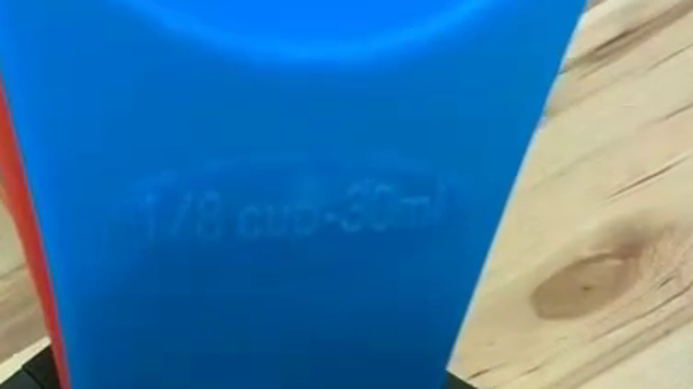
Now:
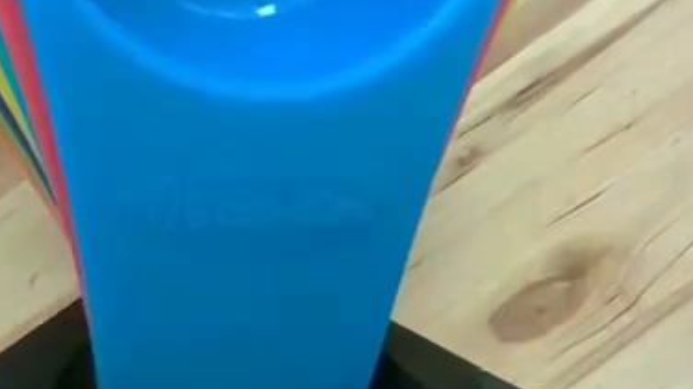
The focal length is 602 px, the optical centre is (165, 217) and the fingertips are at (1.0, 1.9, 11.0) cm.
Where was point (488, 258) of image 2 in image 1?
[540, 227]
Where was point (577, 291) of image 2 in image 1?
[629, 271]
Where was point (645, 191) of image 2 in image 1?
out of view
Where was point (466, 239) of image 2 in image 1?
[519, 205]
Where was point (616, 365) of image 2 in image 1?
[657, 352]
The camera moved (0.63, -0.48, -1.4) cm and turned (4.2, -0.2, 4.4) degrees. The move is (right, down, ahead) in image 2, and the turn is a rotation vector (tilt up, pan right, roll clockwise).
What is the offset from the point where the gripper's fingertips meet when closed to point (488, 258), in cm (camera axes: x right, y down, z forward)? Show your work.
In image 1: (540, 227)
Lens distortion: small
Without the rotation = (540, 227) rotated by (-4.2, 0.2, -4.4) degrees = (545, 242)
Shift in x = 545 − 488 = 57 px
Pixels from centre = 545 − 165 = 380 px
Depth = (focal length × move right − pixels from centre × move ahead) ÷ shift = (602 × 0.63 − 380 × (-1.4)) ÷ 57 = (379.26 − (-532)) ÷ 57 = 911.26 ÷ 57 = 16.0 cm
Right of the camera = (x − centre x) × depth ÷ focal length = (488 − 165) × 16.0 ÷ 602 = 8.6 cm
Down from the camera = (y − centre y) × depth ÷ focal length = (258 − 217) × 16.0 ÷ 602 = 1.1 cm
From the fingertips = (right, down, depth) − fingertips = (8.6, 1.1, 16.0) − (1.0, 1.9, 11.0) = (7.6, -0.8, 5.0) cm
Between the fingers? no
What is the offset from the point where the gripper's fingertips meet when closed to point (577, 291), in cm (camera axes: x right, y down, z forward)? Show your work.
In image 1: (629, 271)
Lens distortion: small
Without the rotation = (629, 271) rotated by (-4.2, 0.2, -4.4) degrees = (640, 280)
Shift in x = 640 − 577 = 63 px
Pixels from centre = 640 − 165 = 475 px
Depth = (focal length × move right − pixels from centre × move ahead) ÷ shift = (602 × 0.63 − 475 × (-1.4)) ÷ 63 = (379.26 − (-665)) ÷ 63 = 1044.26 ÷ 63 = 16.6 cm
Right of the camera = (x − centre x) × depth ÷ focal length = (577 − 165) × 16.6 ÷ 602 = 11.4 cm
Down from the camera = (y − centre y) × depth ÷ focal length = (291 − 217) × 16.6 ÷ 602 = 2.0 cm
From the fingertips = (right, down, depth) − fingertips = (11.4, 2.0, 16.6) − (1.0, 1.9, 11.0) = (10.4, 0.1, 5.6) cm
Between the fingers? no
